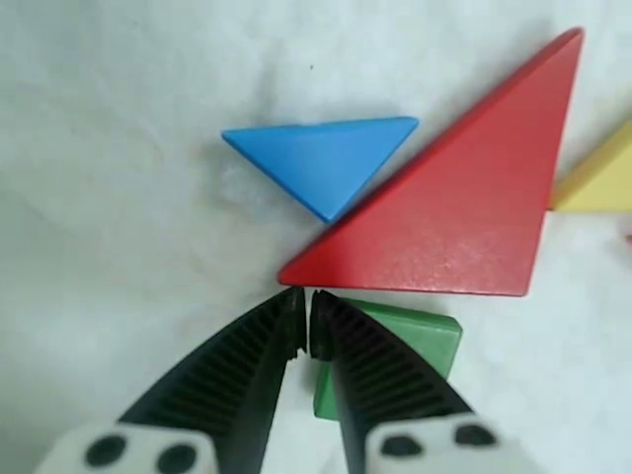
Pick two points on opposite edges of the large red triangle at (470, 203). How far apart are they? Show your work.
Actual size ≈ 4.6 cm
Endpoints: (424, 148), (530, 274)
Size in pixels = √((530 - 424)² + (274 - 148)²) = 165 px
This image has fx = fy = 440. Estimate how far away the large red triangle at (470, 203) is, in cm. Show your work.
Depth = focal length · actual size / size in pixels = 440 · 4.6 / 165 = 12.3 cm
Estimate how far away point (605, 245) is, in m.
0.13
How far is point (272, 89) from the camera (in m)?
0.11
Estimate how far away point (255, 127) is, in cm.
11.5
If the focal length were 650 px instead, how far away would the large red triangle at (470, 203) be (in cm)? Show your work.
Depth = focal length · actual size / size in pixels = 650 · 4.6 / 165 = 18.1 cm
